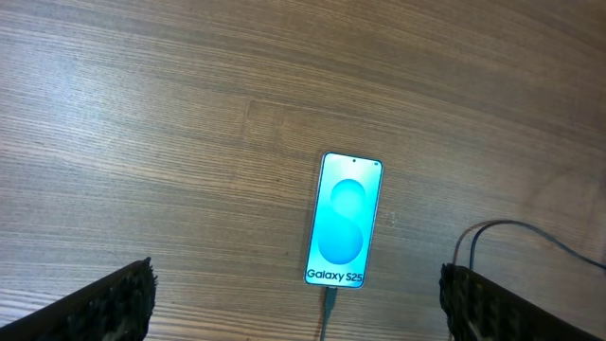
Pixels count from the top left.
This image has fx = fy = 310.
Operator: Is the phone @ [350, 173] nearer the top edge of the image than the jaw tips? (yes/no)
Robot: Yes.
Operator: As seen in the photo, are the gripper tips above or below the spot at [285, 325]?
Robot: Above.
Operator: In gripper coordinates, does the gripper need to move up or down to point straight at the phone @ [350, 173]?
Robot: Down.
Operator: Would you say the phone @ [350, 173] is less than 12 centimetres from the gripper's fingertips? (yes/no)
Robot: No.
